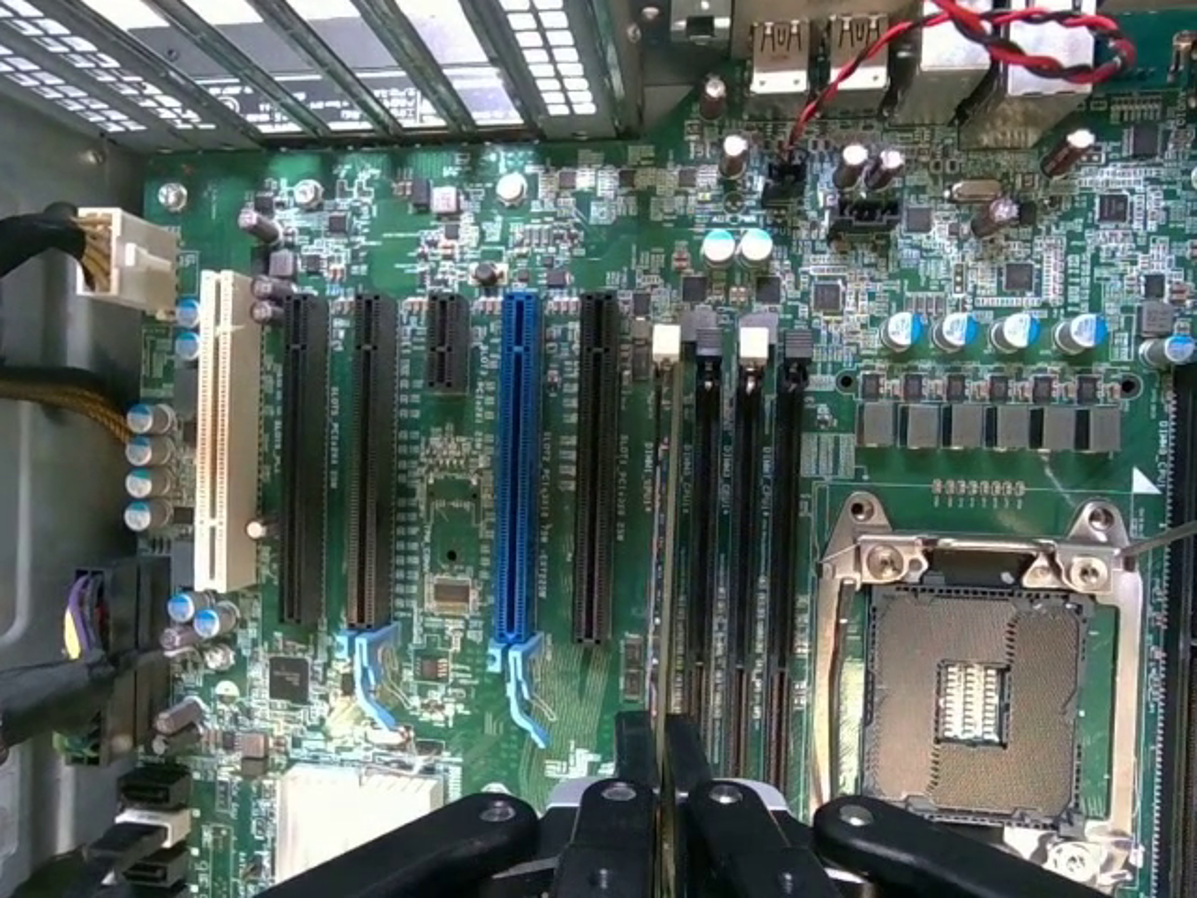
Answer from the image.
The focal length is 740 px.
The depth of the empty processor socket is 183 mm.
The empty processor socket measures 50 mm across.
